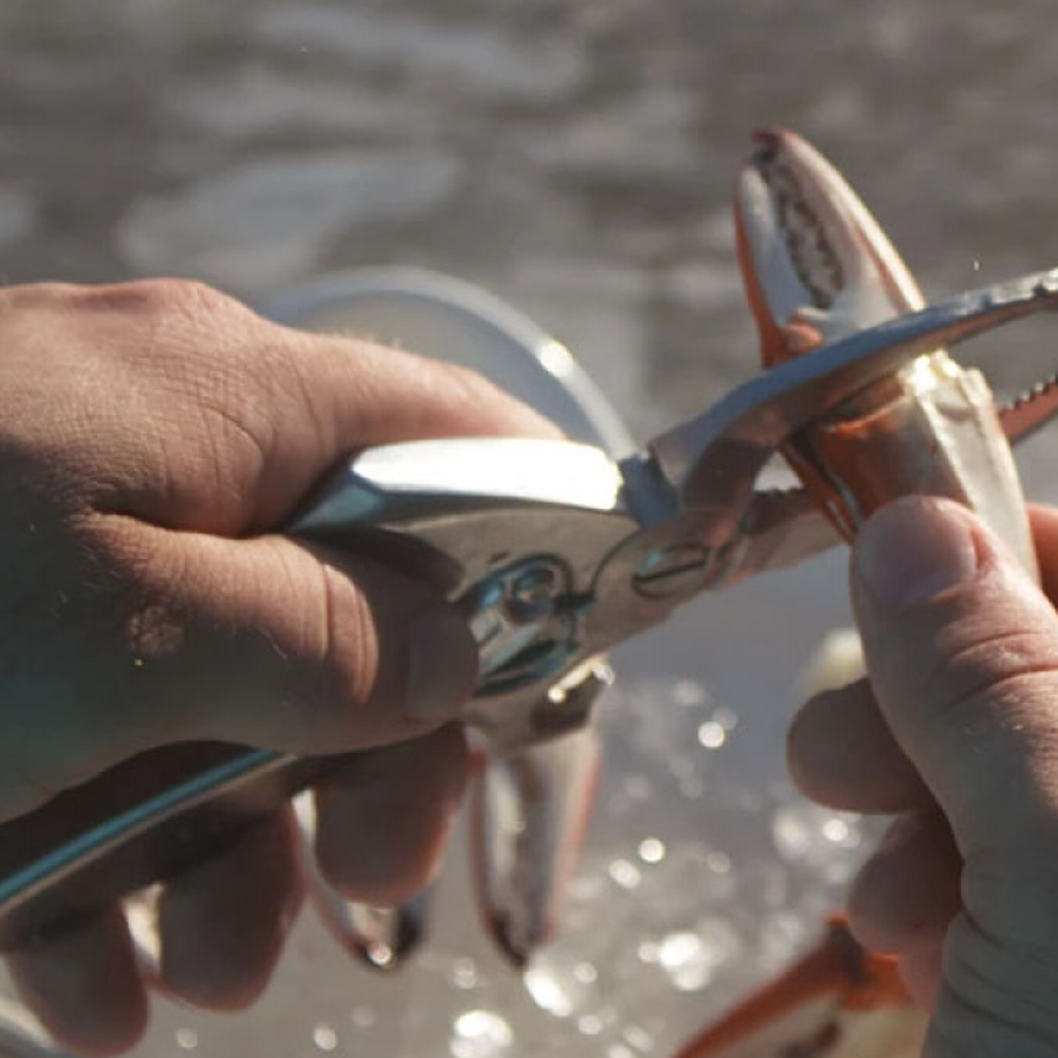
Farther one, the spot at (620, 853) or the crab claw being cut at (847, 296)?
spot at (620, 853)
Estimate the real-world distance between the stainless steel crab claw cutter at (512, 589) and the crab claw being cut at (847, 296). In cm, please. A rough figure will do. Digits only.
6
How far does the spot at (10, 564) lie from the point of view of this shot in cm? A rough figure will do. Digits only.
36
